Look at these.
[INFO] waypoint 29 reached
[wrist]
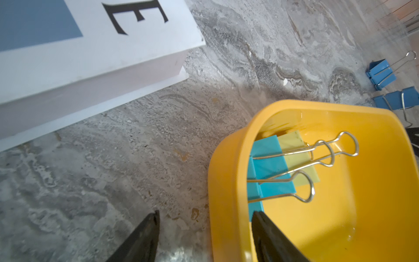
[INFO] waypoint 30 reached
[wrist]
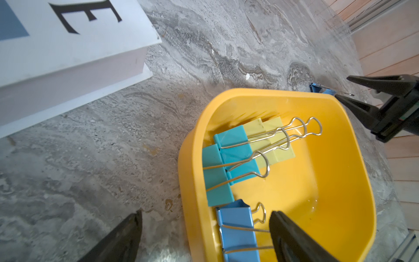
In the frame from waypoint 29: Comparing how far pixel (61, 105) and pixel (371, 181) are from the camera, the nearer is pixel (61, 105).
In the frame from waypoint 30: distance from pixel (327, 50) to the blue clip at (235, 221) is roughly 48.0 cm
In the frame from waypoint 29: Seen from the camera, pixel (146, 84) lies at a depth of 11.2 cm.
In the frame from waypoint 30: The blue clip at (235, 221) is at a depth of 12.6 cm.
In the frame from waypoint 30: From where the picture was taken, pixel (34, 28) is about 7.3 cm away.
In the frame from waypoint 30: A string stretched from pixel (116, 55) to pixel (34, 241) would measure 11.4 cm.
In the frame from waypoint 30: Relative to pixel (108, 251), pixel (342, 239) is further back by 10.5 cm.
